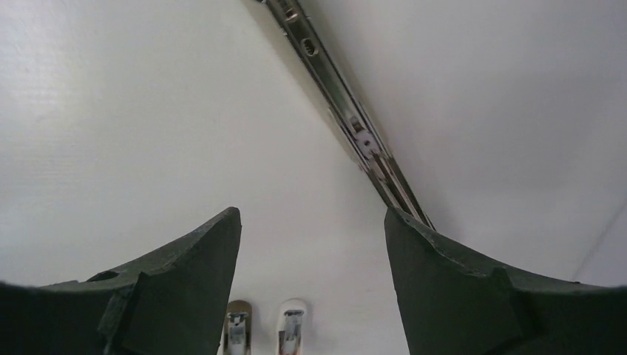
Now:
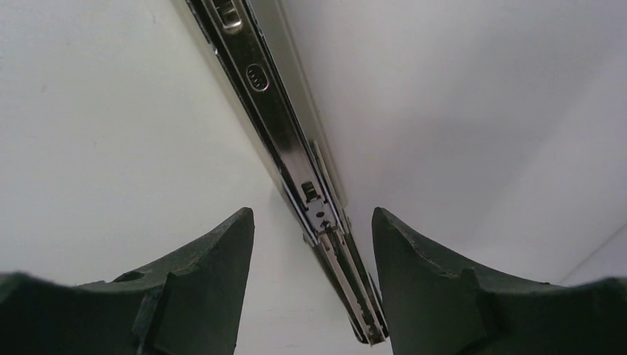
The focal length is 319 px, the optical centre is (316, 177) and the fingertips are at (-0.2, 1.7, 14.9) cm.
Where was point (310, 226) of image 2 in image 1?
[362, 154]
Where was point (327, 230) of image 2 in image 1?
[375, 157]
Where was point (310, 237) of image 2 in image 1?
[363, 163]
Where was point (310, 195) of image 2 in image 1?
[357, 128]
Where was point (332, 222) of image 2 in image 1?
[377, 149]
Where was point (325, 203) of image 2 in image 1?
[369, 134]
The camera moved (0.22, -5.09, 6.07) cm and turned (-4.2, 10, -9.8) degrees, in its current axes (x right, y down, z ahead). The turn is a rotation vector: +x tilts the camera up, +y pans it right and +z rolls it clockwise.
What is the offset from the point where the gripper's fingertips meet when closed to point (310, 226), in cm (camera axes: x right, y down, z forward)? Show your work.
In image 1: (362, 154)
Lens distortion: small
Without the rotation = (362, 154) rotated by (4.2, -10, 9.8) degrees = (312, 134)
Parallax in y = 134 - 226 = -92 px
Pixels from centre = 134 - 177 = -43 px
Depth = (focal length * move down - pixels from centre * move ahead) / parallax = (319 * (-5.09) - (-43) * 6.07) / (-92) = (-1623.71 - (-261.01)) / (-92) = -1362.7 / (-92) = 14.8 cm
Right of the camera = (x - centre x) * depth / focal length = (310 - 316) * 14.8 / 319 = -0.3 cm
Down from the camera = (y - centre y) * depth / focal length = (226 - 177) * 14.8 / 319 = 2.3 cm
From the fingertips = (right, down, depth) - fingertips = (-0.3, 2.3, 14.8) - (-0.2, 1.7, 14.9) = (-0.1, 0.6, -0.1) cm
Is that point where the fingertips would close? yes
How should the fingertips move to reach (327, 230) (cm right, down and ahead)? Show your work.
In image 1: (375, 157)
Lens distortion: small
Without the rotation = (375, 157) rotated by (4.2, -10, 9.8) degrees = (324, 140)
Parallax in y = 140 - 230 = -90 px
Pixels from centre = 140 - 177 = -37 px
Depth = (focal length * move down - pixels from centre * move ahead) / parallax = (319 * (-5.09) - (-37) * 6.07) / (-90) = (-1623.71 - (-224.59)) / (-90) = -1399.12 / (-90) = 15.5 cm
Right of the camera = (x - centre x) * depth / focal length = (327 - 316) * 15.5 / 319 = 0.5 cm
Down from the camera = (y - centre y) * depth / focal length = (230 - 177) * 15.5 / 319 = 2.6 cm
From the fingertips = (right, down, depth) - fingertips = (0.5, 2.6, 15.5) - (-0.2, 1.7, 14.9) = (0.7, 0.9, 0.6) cm
Is that point where the fingertips would close? maybe
